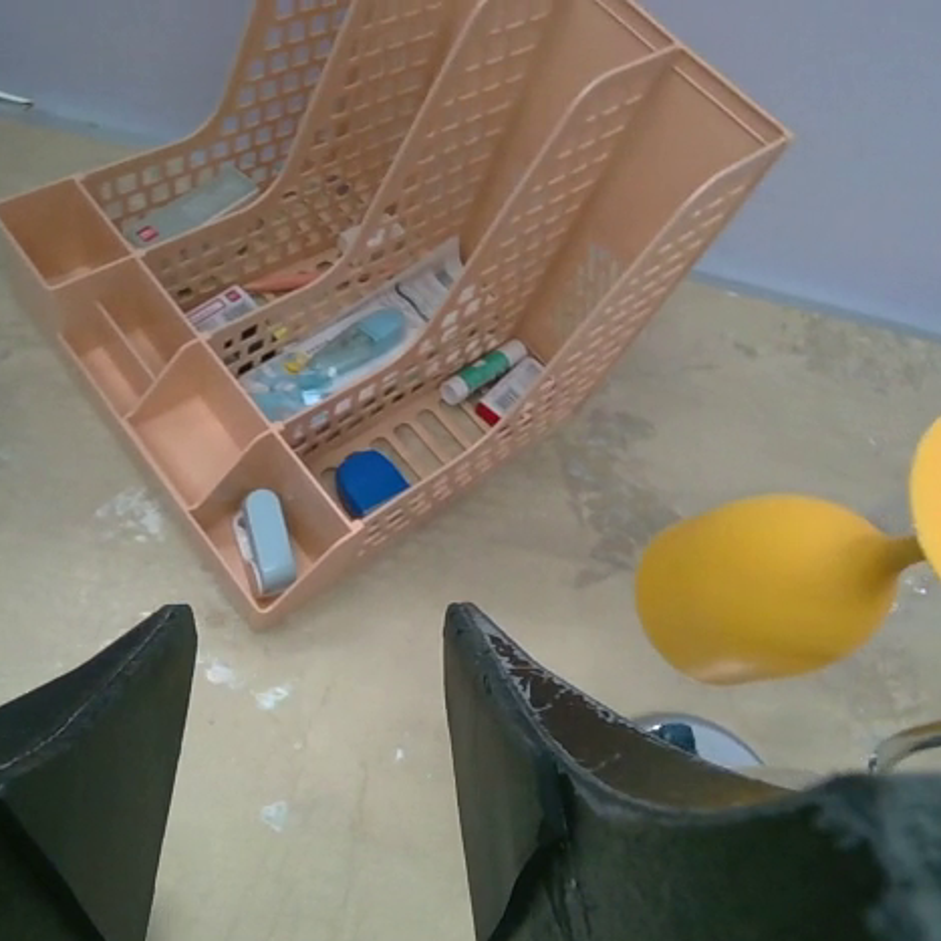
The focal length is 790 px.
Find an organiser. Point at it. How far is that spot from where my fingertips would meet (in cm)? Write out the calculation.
Where the fingertips would meet: pixel (319, 622), depth ≈ 14.8 cm
Organiser: pixel (575, 146), depth ≈ 44.1 cm
Ahead = object depth - fingertip depth = 44.1 - 14.8 = 29.3 cm
Right of the fingertips ≈ 12.8 cm
Down from the fingertips ≈ -22.0 cm
Distance = sqrt(ahead^2 + right^2 + down^2) = sqrt(29.3^2 + 12.8^2 + (-22.0)^2) = 38.8 cm
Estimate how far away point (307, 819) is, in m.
0.465
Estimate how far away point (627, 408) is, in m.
0.660
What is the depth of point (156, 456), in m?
0.526
